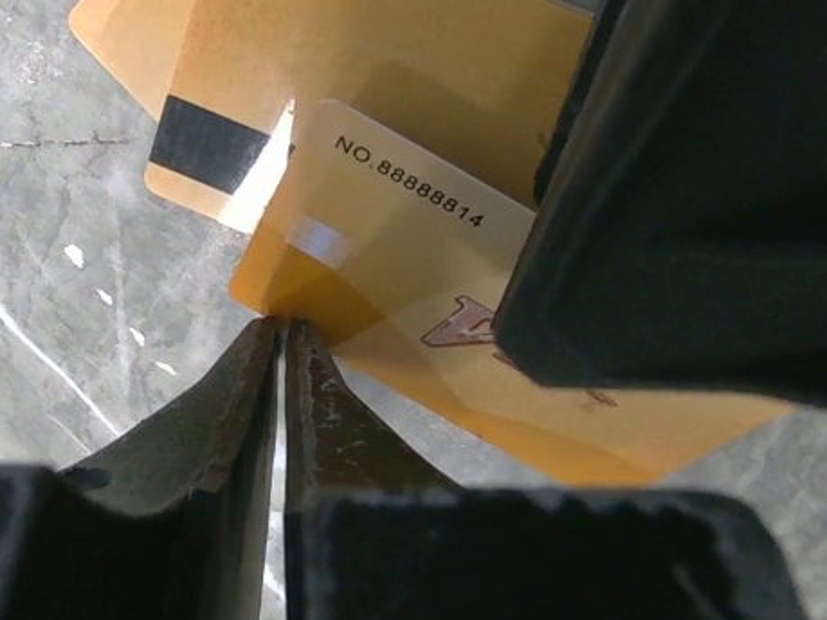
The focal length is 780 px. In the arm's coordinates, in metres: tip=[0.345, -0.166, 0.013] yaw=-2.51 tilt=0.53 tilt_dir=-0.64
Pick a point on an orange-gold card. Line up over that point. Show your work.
Orange-gold card: at (388, 240)
Where the gripper would land: (287, 329)
Error right in the image ≈ 0.019 m
Error up in the image ≈ 0.023 m
Image right, in the arm's axes = (cos(yaw), sin(yaw)) = (cos(-2.51), sin(-2.51)) = (-0.807, -0.590)
Image up, in the arm's axes = (-sin(yaw), cos(yaw)) = (0.590, -0.807)
Move = error right * image right + error up * image up = 0.019 * (-0.807, -0.590) + 0.023 * (0.590, -0.807) = (-0.002, -0.030) m
Target = tip + move = (0.345, -0.166) + (-0.002, -0.030) = (0.343, -0.196) m
Length of the move = sqrt((-0.002)^2 + (-0.030)^2) = 0.030 m
Already lined up (within 0.02 m)? 0.030 >= 0.02, so no
